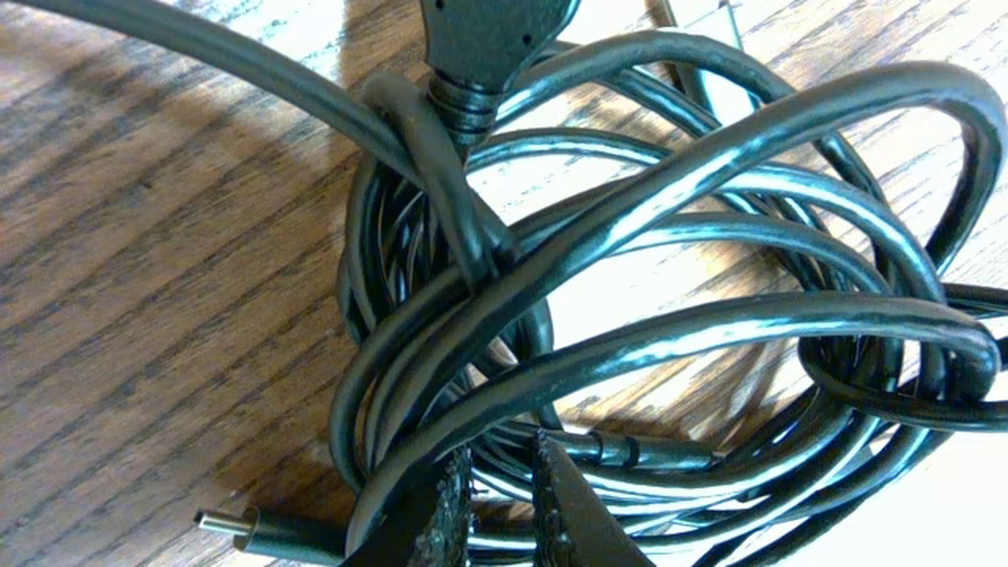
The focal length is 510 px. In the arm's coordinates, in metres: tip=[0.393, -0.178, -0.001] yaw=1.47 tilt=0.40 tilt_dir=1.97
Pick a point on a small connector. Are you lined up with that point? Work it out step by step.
Small connector: at (281, 536)
Where the gripper would land: (500, 465)
Gap right in the image ≈ -0.038 m
Gap up in the image ≈ -0.008 m
Image right, in the arm's axes = (cos(yaw), sin(yaw)) = (cos(1.47), sin(1.47)) = (0.101, 0.995)
Image up, in the arm's axes = (-sin(yaw), cos(yaw)) = (-0.995, 0.101)
Move = gap right × image right + gap up × image up = -0.038 × (0.101, 0.995) + (-0.008) × (-0.995, 0.101) = (0.004, -0.039) m
New position = tip + move = (0.393, -0.178) + (0.004, -0.039) = (0.397, -0.217) m
Distance to move = √(0.004² + (-0.039)²) = 0.039 m
Lined up (within 0.02 m)? 0.039 ≥ 0.02, so no
